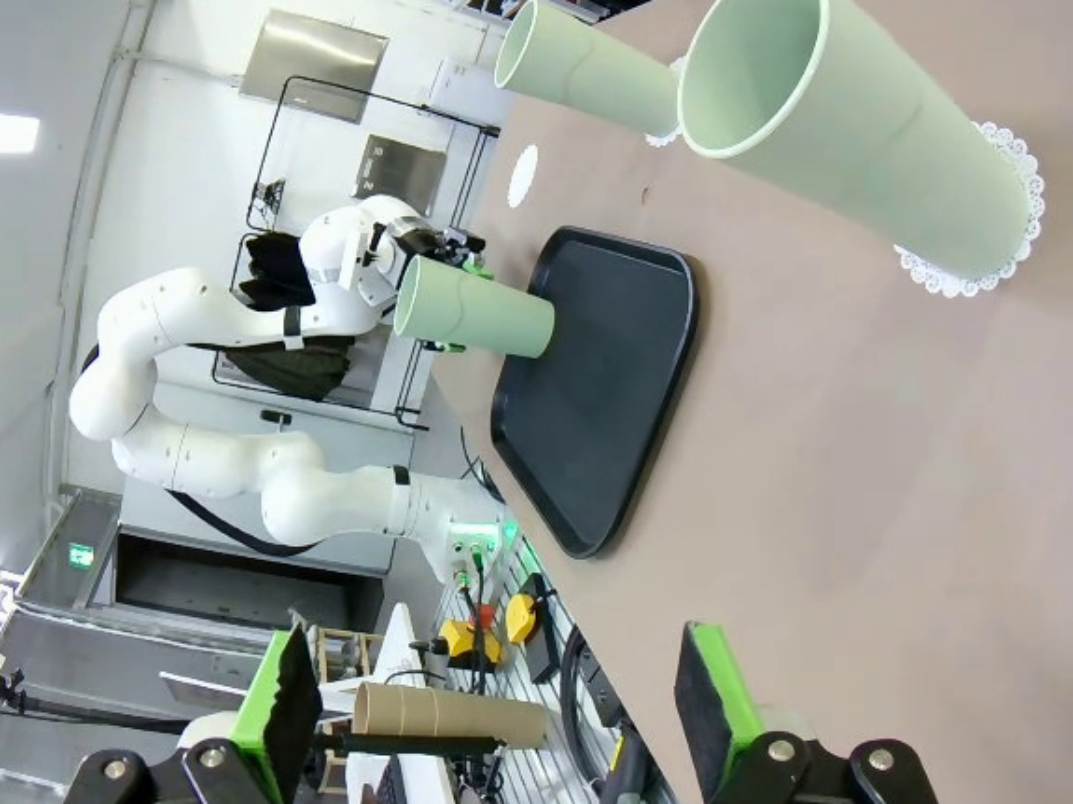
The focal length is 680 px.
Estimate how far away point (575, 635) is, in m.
0.81
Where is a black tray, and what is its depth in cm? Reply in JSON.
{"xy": [581, 409], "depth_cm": 62.2}
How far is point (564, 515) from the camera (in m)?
0.61
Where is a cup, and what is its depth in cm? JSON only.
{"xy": [801, 96], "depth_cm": 17.3}
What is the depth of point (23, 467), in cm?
335.2
